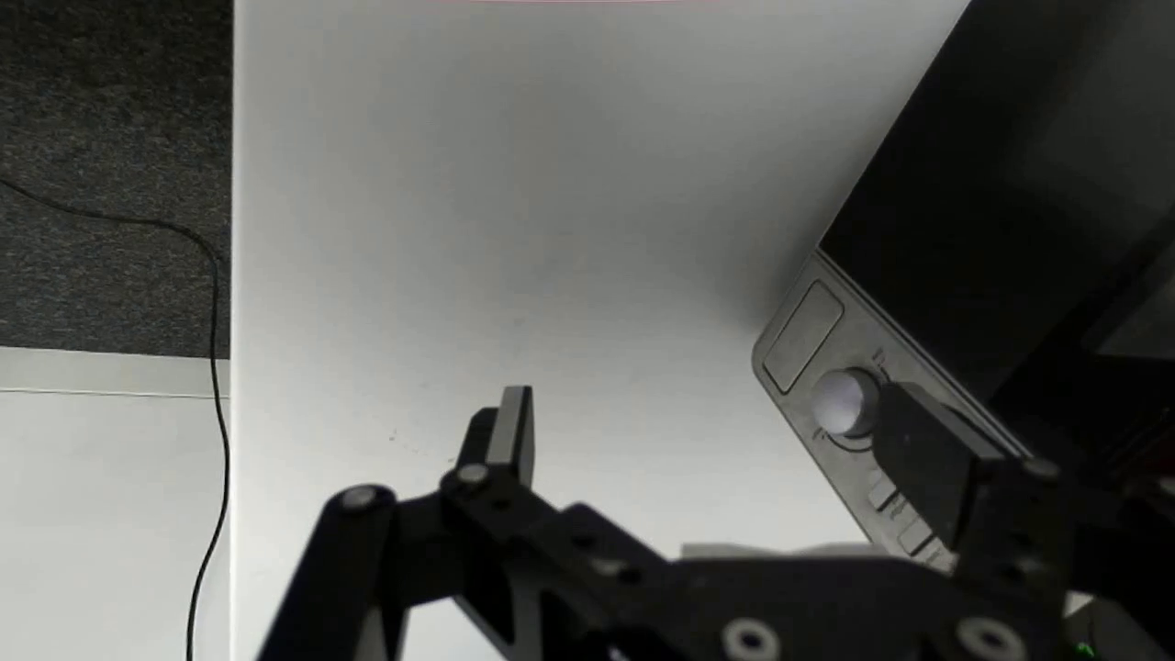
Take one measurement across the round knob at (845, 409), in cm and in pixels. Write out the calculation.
True size ≈ 3.0 cm
Endpoints: (845, 369), (845, 435)
Size in the image = 435 − 369 = 66 px
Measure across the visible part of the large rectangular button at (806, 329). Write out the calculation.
True size ≈ 5.7 cm
Endpoints: (772, 379), (831, 293)
Size in the image = √((831 − 772)² + (379 − 293)²) = 104 px
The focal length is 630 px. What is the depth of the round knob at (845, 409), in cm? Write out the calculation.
Depth = focal length × true size / size in the image = 630 × 3.0 / 66 = 28.6 cm
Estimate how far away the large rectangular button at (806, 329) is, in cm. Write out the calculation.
Depth = focal length × true size / size in the image = 630 × 5.7 / 104 = 34.5 cm
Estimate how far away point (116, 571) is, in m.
1.049
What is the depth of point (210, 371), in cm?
133.3
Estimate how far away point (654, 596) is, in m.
0.079
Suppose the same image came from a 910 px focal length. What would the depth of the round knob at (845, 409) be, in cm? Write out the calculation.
Depth = focal length × true size / size in the image = 910 × 3.0 / 66 = 41.4 cm
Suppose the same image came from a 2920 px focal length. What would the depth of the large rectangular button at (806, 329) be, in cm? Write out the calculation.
Depth = focal length × true size / size in the image = 2920 × 5.7 / 104 = 160.0 cm
